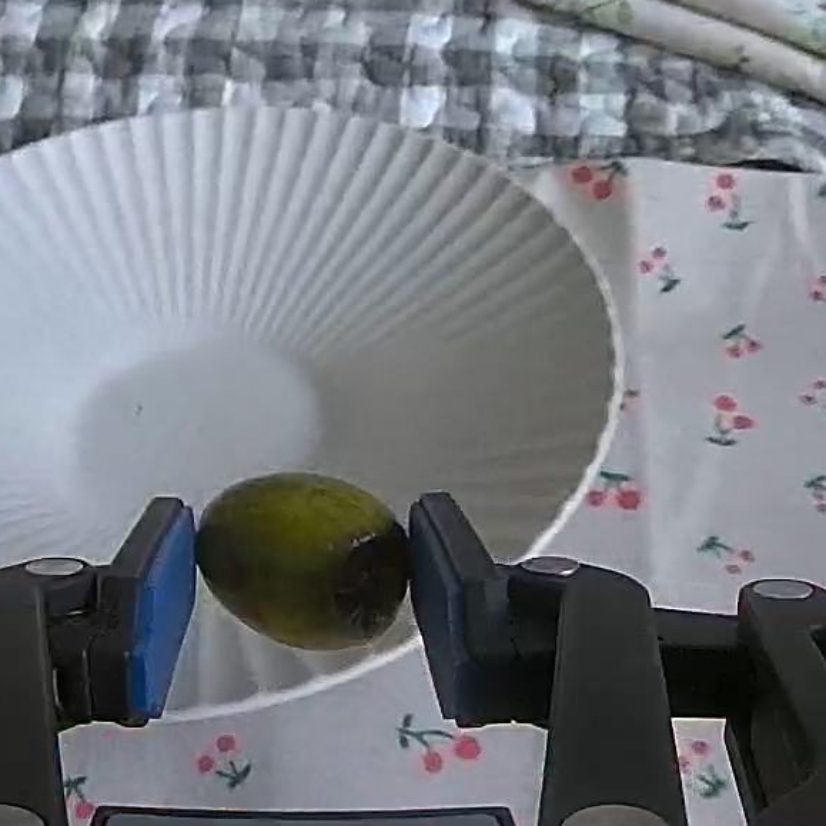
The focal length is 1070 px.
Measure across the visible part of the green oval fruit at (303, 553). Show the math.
True span: about 2.4 cm
Edge pixels: (303, 474), (303, 649)
Apparent span = 649 - 474 = 175 px
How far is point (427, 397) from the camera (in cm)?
27.2
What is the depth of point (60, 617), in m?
0.096
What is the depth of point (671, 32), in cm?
36.0
